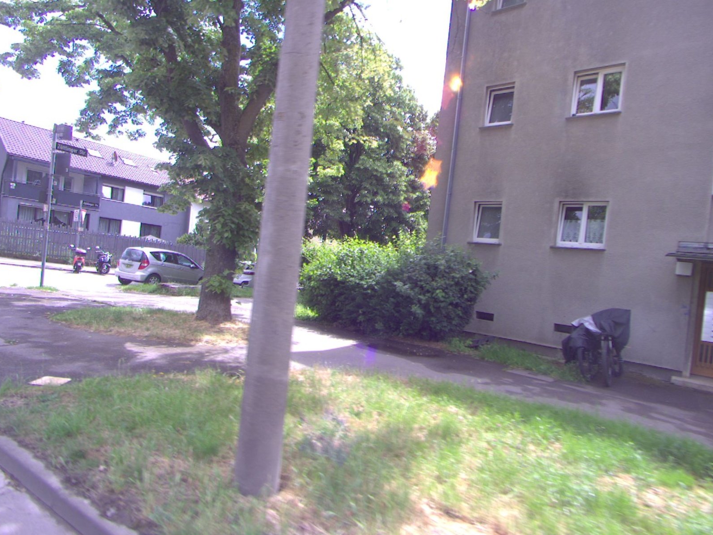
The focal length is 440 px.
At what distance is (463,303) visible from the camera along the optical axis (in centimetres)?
893

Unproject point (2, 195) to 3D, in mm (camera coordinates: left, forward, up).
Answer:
(24086, 31564, 4679)

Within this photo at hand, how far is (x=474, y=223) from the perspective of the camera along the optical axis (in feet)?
35.6

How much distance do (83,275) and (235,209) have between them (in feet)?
55.2

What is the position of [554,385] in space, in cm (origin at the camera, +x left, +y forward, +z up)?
(-308, 664, -177)

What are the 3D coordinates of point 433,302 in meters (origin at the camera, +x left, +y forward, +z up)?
(-1.53, 8.67, -0.66)

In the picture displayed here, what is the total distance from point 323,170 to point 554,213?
18.9 ft

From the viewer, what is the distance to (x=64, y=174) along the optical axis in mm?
11973

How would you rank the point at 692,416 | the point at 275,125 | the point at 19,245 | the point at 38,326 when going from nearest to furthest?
the point at 275,125, the point at 692,416, the point at 38,326, the point at 19,245

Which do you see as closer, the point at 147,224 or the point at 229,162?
the point at 229,162

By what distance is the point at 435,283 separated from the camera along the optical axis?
28.4ft

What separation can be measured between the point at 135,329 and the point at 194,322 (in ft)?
3.47

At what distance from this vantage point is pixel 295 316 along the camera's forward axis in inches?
103

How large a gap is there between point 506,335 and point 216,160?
7130 millimetres

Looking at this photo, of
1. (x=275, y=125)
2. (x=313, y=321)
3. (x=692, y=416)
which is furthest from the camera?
(x=313, y=321)

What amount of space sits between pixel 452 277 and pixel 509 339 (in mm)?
2525

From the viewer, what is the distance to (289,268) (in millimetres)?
2553

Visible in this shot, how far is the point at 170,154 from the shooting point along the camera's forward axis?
7542 mm

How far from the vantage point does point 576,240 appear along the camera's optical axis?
373 inches

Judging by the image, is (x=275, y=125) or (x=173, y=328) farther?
(x=173, y=328)

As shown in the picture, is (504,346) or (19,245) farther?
(19,245)

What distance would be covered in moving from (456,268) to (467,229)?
8.03 feet

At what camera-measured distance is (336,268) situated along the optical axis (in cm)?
1057
